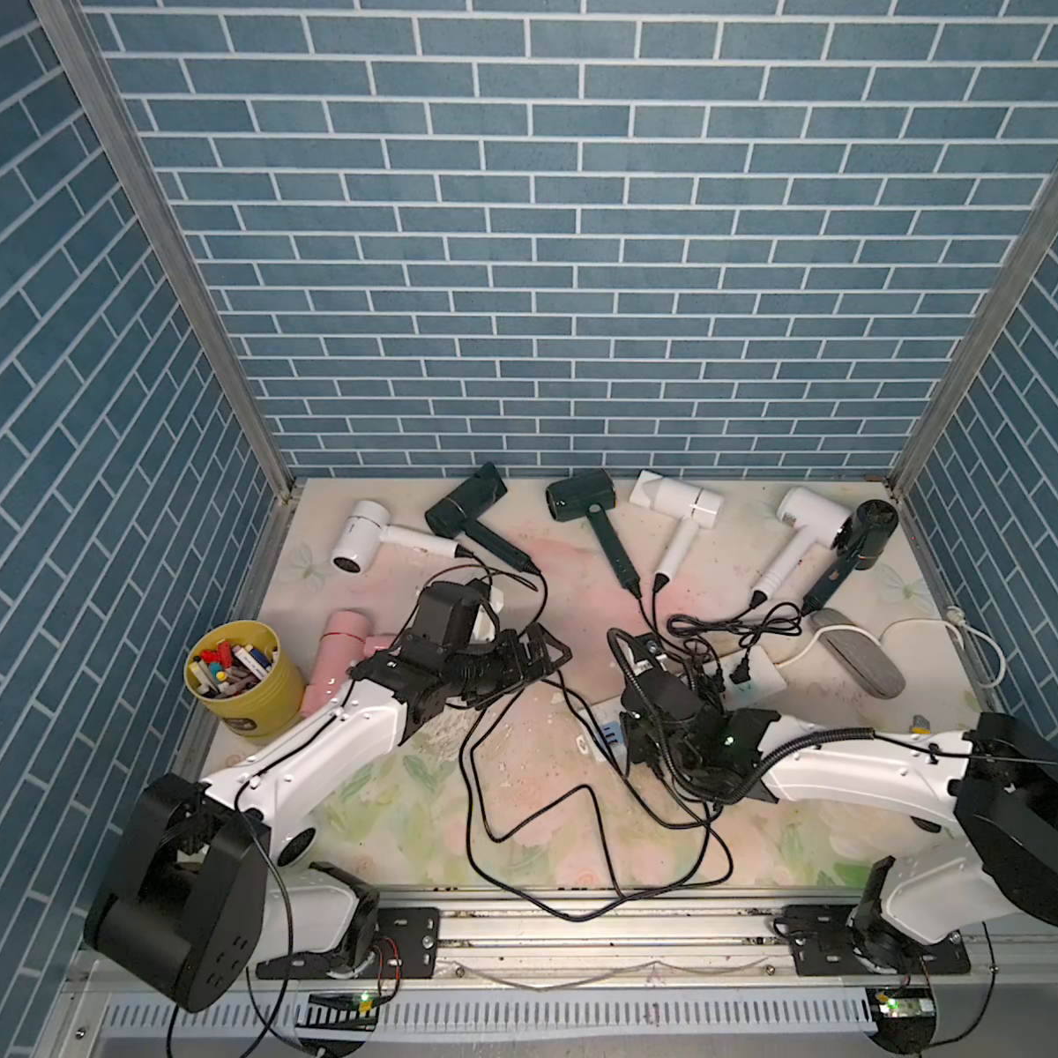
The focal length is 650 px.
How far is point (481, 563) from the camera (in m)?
1.106
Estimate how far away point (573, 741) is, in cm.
90.2
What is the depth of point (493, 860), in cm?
81.3
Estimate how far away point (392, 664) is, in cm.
64.1
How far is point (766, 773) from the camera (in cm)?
58.3
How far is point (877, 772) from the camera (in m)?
0.514
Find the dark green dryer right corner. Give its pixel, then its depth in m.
(860, 540), 1.068 m
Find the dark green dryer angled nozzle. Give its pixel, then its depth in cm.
(458, 513), 111.4 cm
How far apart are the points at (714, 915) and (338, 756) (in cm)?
53.1
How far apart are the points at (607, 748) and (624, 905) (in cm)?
18.1
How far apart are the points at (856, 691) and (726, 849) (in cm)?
31.7
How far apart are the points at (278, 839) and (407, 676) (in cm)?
19.2
